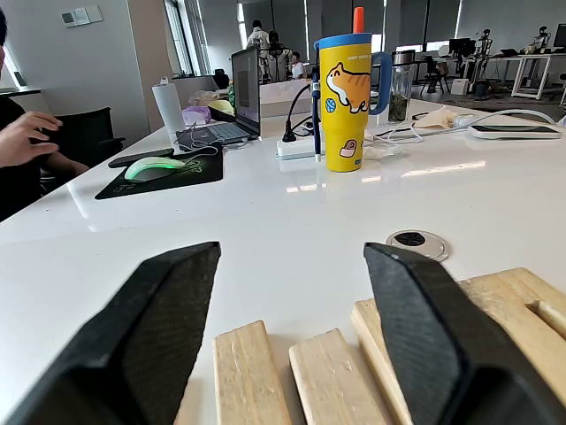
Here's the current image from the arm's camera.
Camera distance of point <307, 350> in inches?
6.5 inches.

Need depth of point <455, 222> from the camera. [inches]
12.1 inches.

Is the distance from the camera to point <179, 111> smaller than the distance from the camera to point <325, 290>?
No.

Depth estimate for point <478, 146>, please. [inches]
21.3 inches.

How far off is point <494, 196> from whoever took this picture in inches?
13.8 inches.

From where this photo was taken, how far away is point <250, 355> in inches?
6.5 inches.

